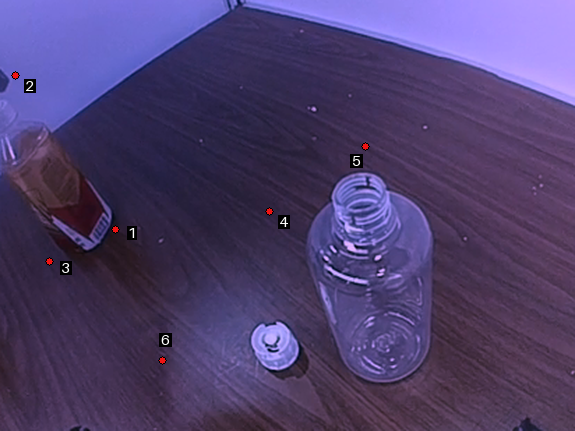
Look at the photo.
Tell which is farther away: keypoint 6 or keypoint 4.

keypoint 4

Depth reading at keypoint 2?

roughly 65 centimetres

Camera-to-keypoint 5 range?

roughly 49 centimetres

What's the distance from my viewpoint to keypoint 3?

roughly 50 centimetres

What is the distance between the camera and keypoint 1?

roughly 51 centimetres

